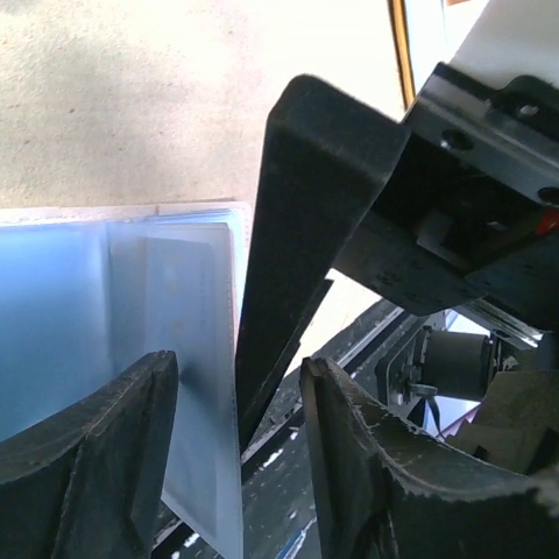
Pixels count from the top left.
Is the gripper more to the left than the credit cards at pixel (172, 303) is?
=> No.
